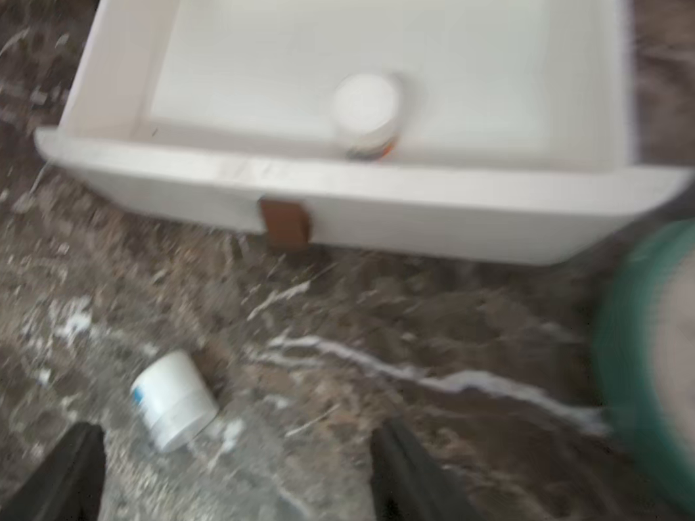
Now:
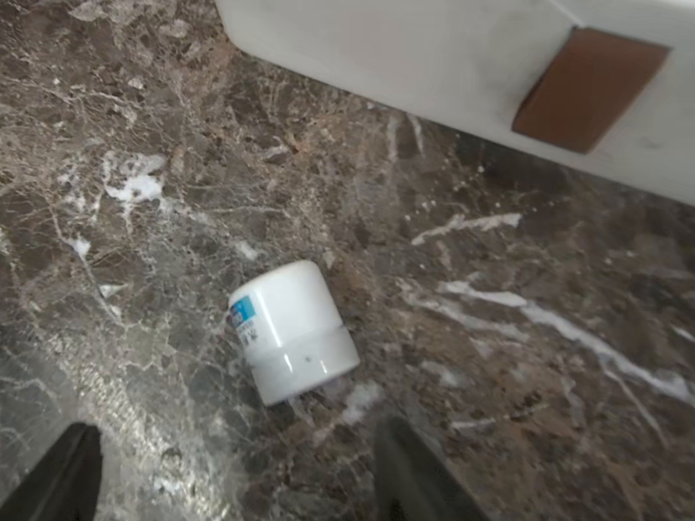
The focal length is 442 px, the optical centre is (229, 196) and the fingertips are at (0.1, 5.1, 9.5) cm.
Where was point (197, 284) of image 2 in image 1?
[122, 381]
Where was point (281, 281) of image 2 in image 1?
[158, 369]
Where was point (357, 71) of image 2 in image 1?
[192, 215]
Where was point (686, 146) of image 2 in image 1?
[361, 230]
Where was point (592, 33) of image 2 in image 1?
[266, 199]
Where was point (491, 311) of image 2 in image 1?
[299, 351]
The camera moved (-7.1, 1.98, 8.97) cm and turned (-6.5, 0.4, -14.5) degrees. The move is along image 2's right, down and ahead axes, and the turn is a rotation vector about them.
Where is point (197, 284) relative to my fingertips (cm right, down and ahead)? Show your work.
Same point in image 1: (122, 381)
Lens distortion: small
Without the rotation = (122, 381) rotated by (6.5, -0.4, 14.5) degrees = (87, 294)
Disparity in x = 87 - 197 = -110 px
Pixels from centre = 87 - 229 = -142 px
Depth = (focal length * move right - pixels from centre * move ahead) / disparity = (442 * (-7.1) - (-142) * 8.97) / (-110) = (-3138.2 - (-1273.74)) / (-110) = -1864.46 / (-110) = 16.9 cm
Right of the camera ≈ -1.2 cm
Down from the camera ≈ 3.2 cm
Offset = (right, down, depth) - fingertips = (-1.2, 3.2, 16.9) - (0.1, 5.1, 9.5) = (-1.3, -1.9, 7.4) cm
Is that point where the fingertips would close? no
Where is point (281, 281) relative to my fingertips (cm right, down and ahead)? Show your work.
Same point in image 1: (158, 369)
Lens distortion: small
Without the rotation = (158, 369) rotated by (6.5, -0.4, 14.5) degrees = (124, 292)
Disparity in x = 124 - 281 = -157 px
Pixels from centre = 124 - 229 = -105 px
Depth = (focal length * move right - pixels from centre * move ahead) / disparity = (442 * (-7.1) - (-105) * 8.97) / (-157) = (-3138.2 - (-941.85)) / (-157) = -2196.35 / (-157) = 14.0 cm
Right of the camera ≈ 1.6 cm
Down from the camera ≈ 2.5 cm
Offset = (right, down, depth) - fingertips = (1.6, 2.5, 14.0) - (0.1, 5.1, 9.5) = (1.5, -2.6, 4.5) cm
Is that point where the fingertips would close? no
